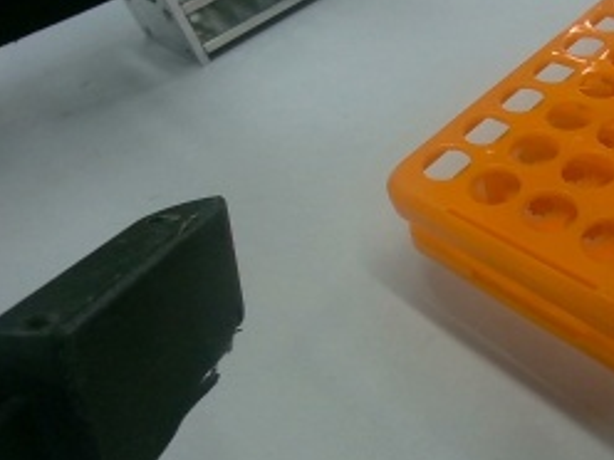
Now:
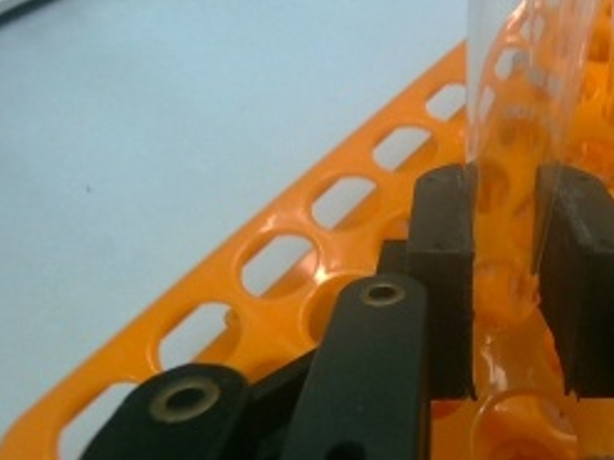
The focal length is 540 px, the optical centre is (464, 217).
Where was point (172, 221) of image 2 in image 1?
[409, 129]
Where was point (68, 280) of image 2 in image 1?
[351, 162]
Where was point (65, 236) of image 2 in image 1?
[341, 141]
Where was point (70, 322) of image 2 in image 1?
[359, 182]
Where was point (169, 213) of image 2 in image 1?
[406, 125]
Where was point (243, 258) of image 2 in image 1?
[503, 98]
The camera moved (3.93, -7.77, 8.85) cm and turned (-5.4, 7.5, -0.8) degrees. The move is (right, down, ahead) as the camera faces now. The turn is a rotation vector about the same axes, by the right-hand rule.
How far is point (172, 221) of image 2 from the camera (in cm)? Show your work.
Same point in image 1: (409, 129)
Lens distortion: small
With the camera's turn undone = (409, 129) rotated by (5.4, -7.5, 0.8) degrees = (336, 72)
Disparity in x = 336 - 172 = 164 px
Pixels from centre = 336 - 464 = -128 px
Depth = (focal length × move right - pixels from centre × move ahead) / disparity = (540 × 3.93 - (-128) × 8.85) / 164 = (2122.2 - (-1132.8)) / 164 = 3255 / 164 = 19.8 cm
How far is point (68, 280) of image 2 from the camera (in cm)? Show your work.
Same point in image 1: (351, 162)
Lens distortion: small
With the camera's turn undone = (351, 162) rotated by (5.4, -7.5, 0.8) degrees = (274, 105)
Disparity in x = 274 - 68 = 206 px
Pixels from centre = 274 - 464 = -190 px
Depth = (focal length × move right - pixels from centre × move ahead) / disparity = (540 × 3.93 - (-190) × 8.85) / 206 = (2122.2 - (-1681.5)) / 206 = 3803.7 / 206 = 18.5 cm
